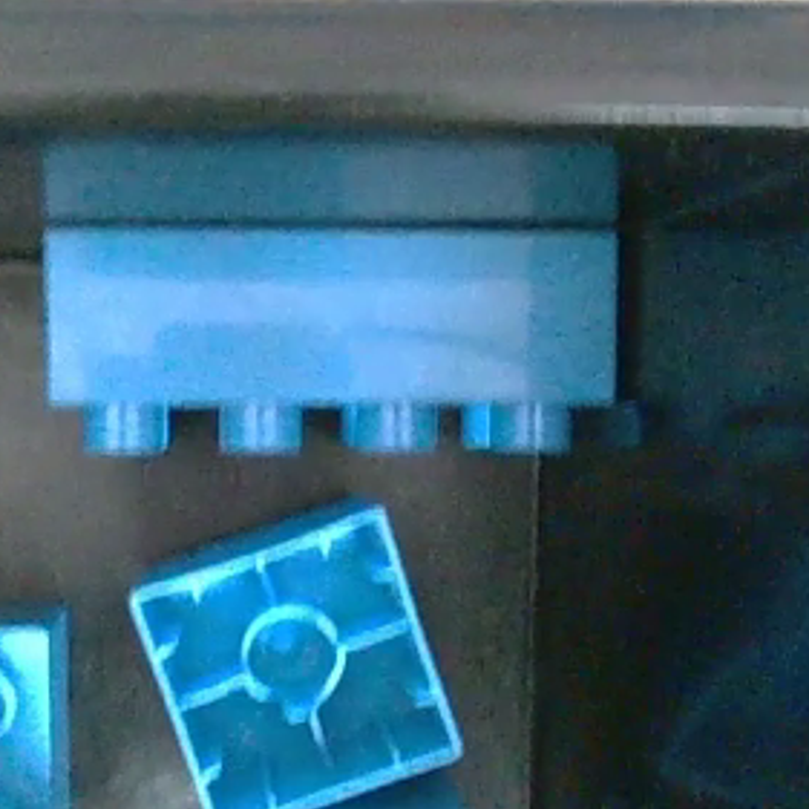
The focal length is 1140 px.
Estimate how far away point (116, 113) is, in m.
0.079
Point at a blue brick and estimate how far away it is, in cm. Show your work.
Pixel: (283, 637)
Edge pixels: (249, 536), (341, 797)
Apparent span = √((341 − 249)² + (797 − 536)²) = 277 px
Physical span ≈ 3.3 cm
Distance = focal length × physical span / apparent span = 1140 × 3.3 / 277 = 13.6 cm
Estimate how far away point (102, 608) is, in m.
0.156
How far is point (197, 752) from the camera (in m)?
0.134
